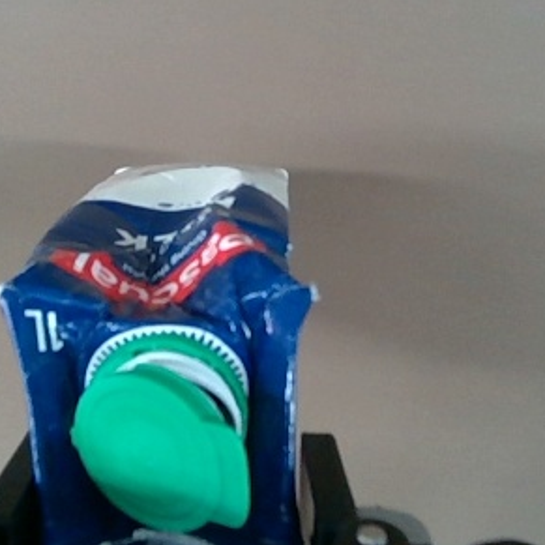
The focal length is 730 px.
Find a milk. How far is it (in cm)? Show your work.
Location: (163, 321)
Opposite edges: (29, 410), (294, 410)
Size in pixels = 294 − 29 = 265 px
True size ≈ 4.9 cm
Distance from the camera = focal length × true size ÷ size in pixels = 730 × 4.9 ÷ 265 = 13.5 cm
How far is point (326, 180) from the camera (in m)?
0.404
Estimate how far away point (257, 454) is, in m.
0.131
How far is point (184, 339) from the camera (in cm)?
12.5
